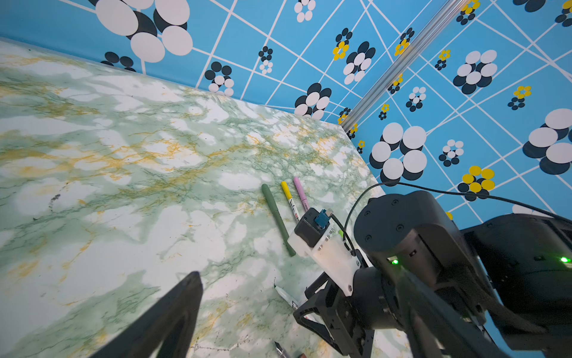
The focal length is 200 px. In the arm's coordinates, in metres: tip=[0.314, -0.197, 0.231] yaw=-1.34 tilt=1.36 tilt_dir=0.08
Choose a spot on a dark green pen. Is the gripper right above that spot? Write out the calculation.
Dark green pen: pixel (277, 220)
Going straight down, the gripper lands at: (184, 355)
Offset right in the picture ≈ 0.092 m
Offset up in the picture ≈ 0.181 m
Picture right, in the arm's axes = (cos(yaw), sin(yaw)) = (cos(-1.34), sin(-1.34)) = (0.229, -0.973)
Picture up, in the arm's axes = (-sin(yaw), cos(yaw)) = (0.973, 0.229)
Move = offset right × picture right + offset up × picture up = 0.092 × (0.229, -0.973) + 0.181 × (0.973, 0.229) = (0.197, -0.048) m
Goal = tip + move = (0.314, -0.197) + (0.197, -0.048) = (0.511, -0.245) m
Length of the move = √(0.197² + (-0.048)²) = 0.203 m
Lined up (within 0.02 m)? 0.203 ≥ 0.02, so no
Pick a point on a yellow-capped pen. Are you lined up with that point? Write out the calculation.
Yellow-capped pen: pixel (289, 199)
Going straight down, the gripper lands at: (184, 355)
Offset right in the picture ≈ 0.115 m
Offset up in the picture ≈ 0.237 m
Picture right, in the arm's axes = (cos(yaw), sin(yaw)) = (cos(-1.34), sin(-1.34)) = (0.229, -0.973)
Picture up, in the arm's axes = (-sin(yaw), cos(yaw)) = (0.973, 0.229)
Move = offset right × picture right + offset up × picture up = 0.115 × (0.229, -0.973) + 0.237 × (0.973, 0.229) = (0.257, -0.058) m
Goal = tip + move = (0.314, -0.197) + (0.257, -0.058) = (0.571, -0.255) m
Length of the move = √(0.257² + (-0.058)²) = 0.263 m
Lined up (within 0.02 m)? 0.263 ≥ 0.02, so no
